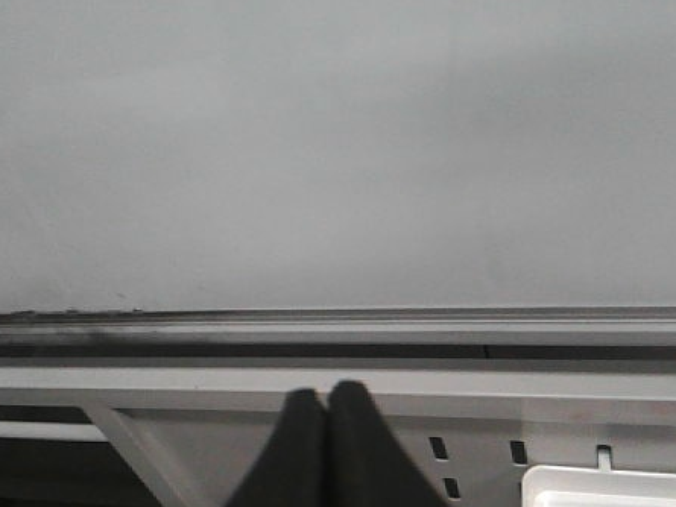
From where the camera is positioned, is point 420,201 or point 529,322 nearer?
point 420,201

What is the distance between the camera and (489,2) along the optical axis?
20.3 centimetres

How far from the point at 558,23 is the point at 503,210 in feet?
0.231

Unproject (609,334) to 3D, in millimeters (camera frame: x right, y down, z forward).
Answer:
(102, 31, 283)

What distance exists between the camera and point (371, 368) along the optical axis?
351 mm

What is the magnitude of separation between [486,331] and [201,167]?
128mm

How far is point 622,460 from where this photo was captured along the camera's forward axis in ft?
1.178

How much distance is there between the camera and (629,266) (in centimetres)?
26.3

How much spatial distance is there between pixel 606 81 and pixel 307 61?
0.288 feet

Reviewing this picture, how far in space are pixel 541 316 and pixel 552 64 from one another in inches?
4.31

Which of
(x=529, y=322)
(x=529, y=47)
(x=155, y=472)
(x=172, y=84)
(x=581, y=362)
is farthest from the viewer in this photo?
(x=155, y=472)

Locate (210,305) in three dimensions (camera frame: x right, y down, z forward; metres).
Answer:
(-0.056, 0.023, 0.327)

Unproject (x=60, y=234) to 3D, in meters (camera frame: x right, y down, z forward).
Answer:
(-0.116, -0.008, 0.311)

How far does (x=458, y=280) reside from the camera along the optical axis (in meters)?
0.285

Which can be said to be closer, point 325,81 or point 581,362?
point 325,81

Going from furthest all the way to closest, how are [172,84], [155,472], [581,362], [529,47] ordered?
[155,472] → [581,362] → [172,84] → [529,47]

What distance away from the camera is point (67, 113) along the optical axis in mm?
261

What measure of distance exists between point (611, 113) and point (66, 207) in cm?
20.5

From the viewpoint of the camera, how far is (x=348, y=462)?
89mm

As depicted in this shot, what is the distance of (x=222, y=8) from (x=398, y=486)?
0.567 feet

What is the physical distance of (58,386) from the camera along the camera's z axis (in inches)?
15.64

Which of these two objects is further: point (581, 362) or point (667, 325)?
point (581, 362)

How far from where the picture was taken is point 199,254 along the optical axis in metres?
0.302
